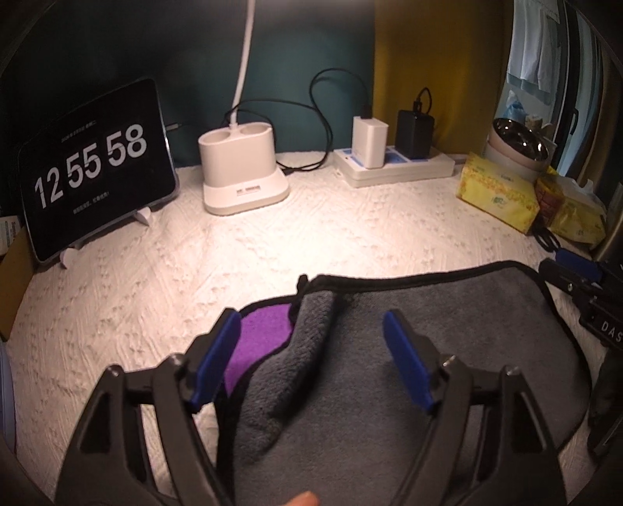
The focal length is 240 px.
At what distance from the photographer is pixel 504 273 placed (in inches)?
6.97

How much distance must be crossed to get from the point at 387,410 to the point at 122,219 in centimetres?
35.4

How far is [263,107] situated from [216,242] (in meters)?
0.191

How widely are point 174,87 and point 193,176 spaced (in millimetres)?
141

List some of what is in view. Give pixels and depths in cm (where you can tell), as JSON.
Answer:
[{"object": "tablet clock", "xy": [97, 167]}, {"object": "grey towel", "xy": [428, 311], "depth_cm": 15.6}]

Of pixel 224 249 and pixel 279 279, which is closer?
pixel 279 279

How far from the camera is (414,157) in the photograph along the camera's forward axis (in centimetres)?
30.2

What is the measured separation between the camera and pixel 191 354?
0.245 feet

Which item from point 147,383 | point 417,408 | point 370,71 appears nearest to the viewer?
point 147,383

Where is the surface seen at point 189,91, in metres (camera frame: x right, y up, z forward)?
(-0.165, 0.220, 0.242)

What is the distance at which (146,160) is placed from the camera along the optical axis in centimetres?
23.1

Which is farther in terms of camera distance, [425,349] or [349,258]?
[349,258]

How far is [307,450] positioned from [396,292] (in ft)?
0.409

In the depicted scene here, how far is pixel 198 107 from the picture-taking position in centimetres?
26.2

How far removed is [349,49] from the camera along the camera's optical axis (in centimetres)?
22.8

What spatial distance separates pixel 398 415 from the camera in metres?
0.107

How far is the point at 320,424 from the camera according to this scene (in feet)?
0.348

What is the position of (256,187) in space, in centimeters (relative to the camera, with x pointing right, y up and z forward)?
(-6.2, 7.4, 26.6)
